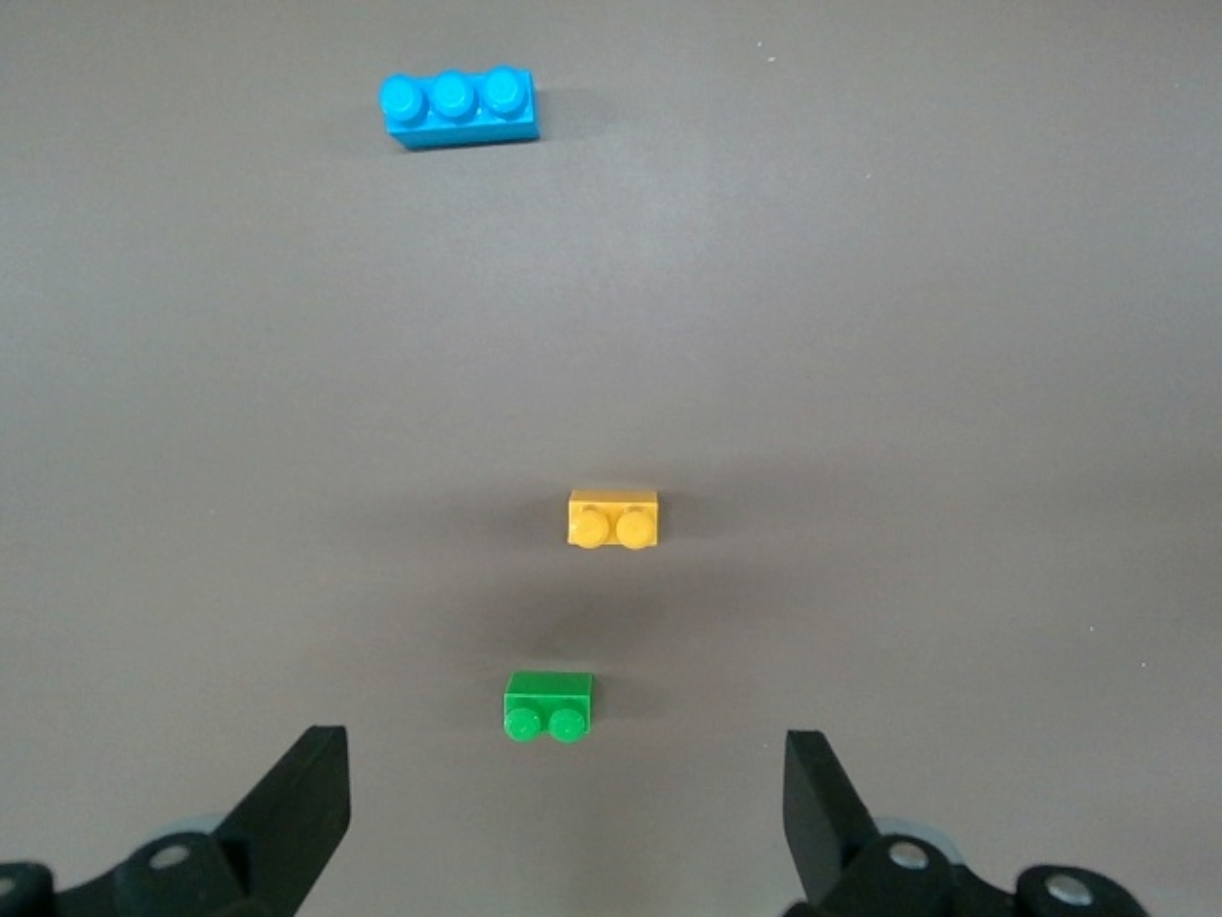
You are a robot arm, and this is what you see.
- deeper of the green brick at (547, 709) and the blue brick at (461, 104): the green brick
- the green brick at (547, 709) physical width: 6.2 cm
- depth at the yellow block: 50.9 cm
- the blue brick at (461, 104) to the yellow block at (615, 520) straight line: 28.2 cm
